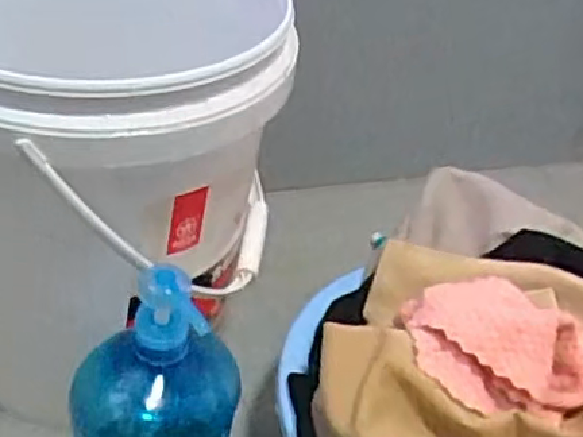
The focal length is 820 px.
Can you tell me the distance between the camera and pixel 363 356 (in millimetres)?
624

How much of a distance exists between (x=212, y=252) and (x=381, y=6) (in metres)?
0.396

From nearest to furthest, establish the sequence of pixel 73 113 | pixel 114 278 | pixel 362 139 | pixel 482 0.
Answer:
pixel 73 113
pixel 114 278
pixel 482 0
pixel 362 139

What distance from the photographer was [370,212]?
101.3 cm

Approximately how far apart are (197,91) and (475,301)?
272 mm

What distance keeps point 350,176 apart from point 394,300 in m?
0.376

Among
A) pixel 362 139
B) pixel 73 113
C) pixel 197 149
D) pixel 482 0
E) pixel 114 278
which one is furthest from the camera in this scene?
pixel 362 139

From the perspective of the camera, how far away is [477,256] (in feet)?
2.462

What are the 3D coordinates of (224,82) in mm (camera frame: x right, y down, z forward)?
(-42, -87, 526)

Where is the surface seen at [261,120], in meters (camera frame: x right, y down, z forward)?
(-0.021, -0.067, 0.574)

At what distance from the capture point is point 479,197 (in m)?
0.780

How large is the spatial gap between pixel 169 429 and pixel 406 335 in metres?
0.195

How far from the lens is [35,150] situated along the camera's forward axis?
1.581 feet

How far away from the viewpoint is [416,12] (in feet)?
3.059

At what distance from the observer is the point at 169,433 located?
0.532 meters

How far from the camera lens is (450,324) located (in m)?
0.631

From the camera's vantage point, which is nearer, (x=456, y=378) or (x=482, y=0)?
(x=456, y=378)

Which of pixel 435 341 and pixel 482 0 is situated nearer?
pixel 435 341

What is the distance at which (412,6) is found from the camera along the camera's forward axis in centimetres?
92.4

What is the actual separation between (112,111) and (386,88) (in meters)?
0.566

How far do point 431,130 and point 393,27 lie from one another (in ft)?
0.573

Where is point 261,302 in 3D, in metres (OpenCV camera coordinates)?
(-0.033, 0.085, 0.859)
